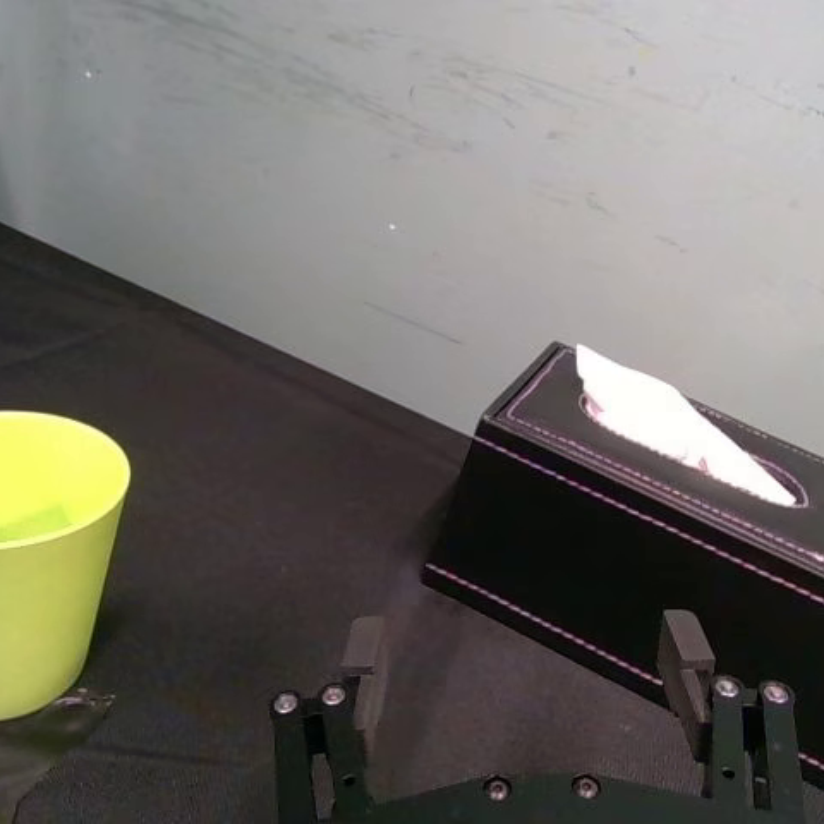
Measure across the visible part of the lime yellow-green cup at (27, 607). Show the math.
Physical size ≈ 9.6 cm
Endpoints: (27, 412), (27, 714)
Size in pixels = 714 − 412 = 302 px
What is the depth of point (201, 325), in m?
0.472
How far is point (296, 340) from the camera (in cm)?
78.4
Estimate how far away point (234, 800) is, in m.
0.213
